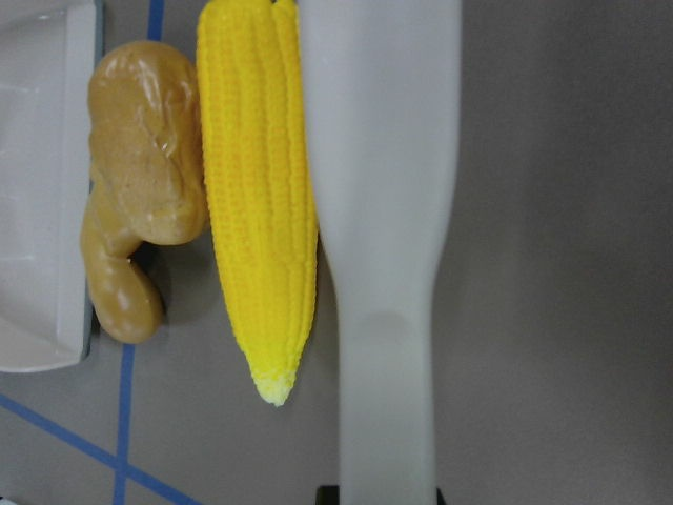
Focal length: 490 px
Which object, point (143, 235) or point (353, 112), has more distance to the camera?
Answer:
point (143, 235)
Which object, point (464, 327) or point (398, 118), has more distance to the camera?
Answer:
point (464, 327)
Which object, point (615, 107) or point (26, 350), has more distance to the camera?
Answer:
point (26, 350)
